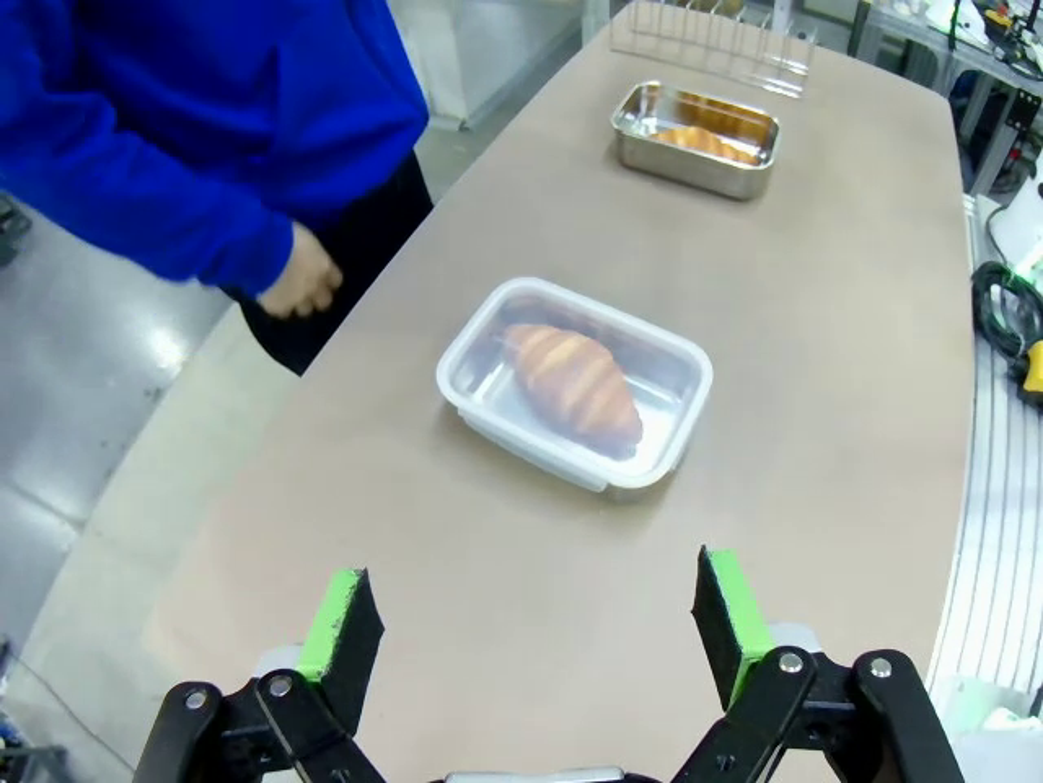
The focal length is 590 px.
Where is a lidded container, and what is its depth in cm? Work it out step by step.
Pixel: (522, 442)
Edge pixels: (455, 337), (691, 436)
Apparent size = √((691 − 455)² + (436 − 337)²) = 256 px
Real size ≈ 19.9 cm
Depth = focal length × real size ÷ apparent size = 590 × 19.9 ÷ 256 = 45.9 cm
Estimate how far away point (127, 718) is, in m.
1.173
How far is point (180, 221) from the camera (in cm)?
41.8
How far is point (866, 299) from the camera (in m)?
0.528
